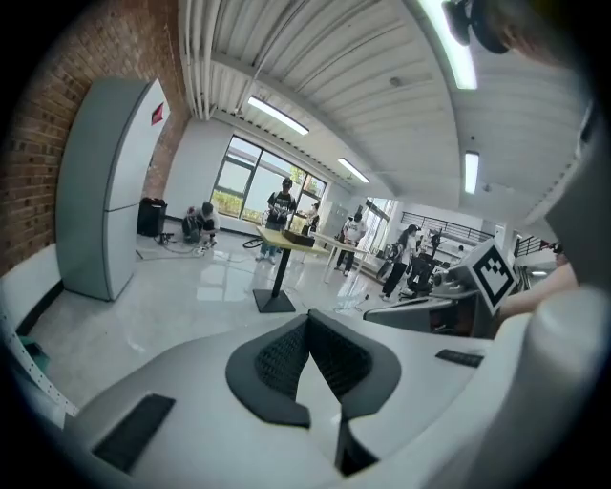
Point (377, 140) closer than point (284, 153)?
A. No
B. Yes
-> B. Yes
What distance separates point (328, 301) from the camera?
A. 1.84m
B. 3.97m
C. 0.85m
D. 0.39m
-> A. 1.84m
Q: distance between point (225, 235) and point (344, 259)?
A. 1.44m
B. 3.04m
-> B. 3.04m
Which one's nearer, point (344, 259) or point (322, 289)?
A. point (322, 289)
B. point (344, 259)
-> A. point (322, 289)
What is the direct line distance between point (328, 301) and point (288, 276)?
A. 1.48m
B. 0.74m
C. 6.00m
D. 2.98m
-> B. 0.74m
